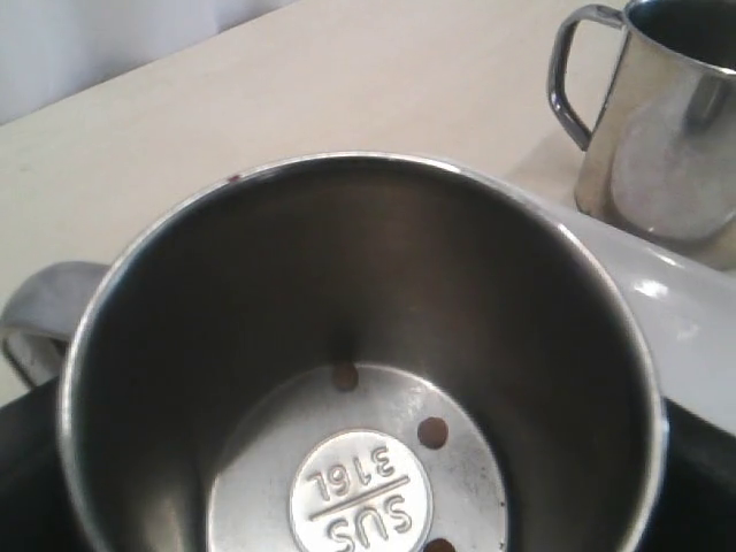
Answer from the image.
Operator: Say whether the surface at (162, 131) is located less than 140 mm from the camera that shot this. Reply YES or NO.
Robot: NO
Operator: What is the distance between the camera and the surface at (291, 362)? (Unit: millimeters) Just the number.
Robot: 101
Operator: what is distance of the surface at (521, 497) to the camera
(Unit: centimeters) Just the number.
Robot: 6.1
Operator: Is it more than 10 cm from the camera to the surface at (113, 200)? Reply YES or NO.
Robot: YES
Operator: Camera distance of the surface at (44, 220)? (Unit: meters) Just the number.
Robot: 0.237
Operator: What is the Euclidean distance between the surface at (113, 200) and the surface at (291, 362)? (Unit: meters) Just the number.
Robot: 0.179
